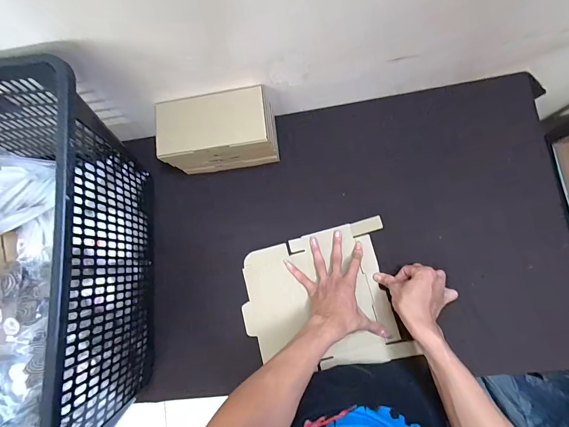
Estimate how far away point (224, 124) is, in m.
0.550
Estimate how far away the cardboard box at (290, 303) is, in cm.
60.2
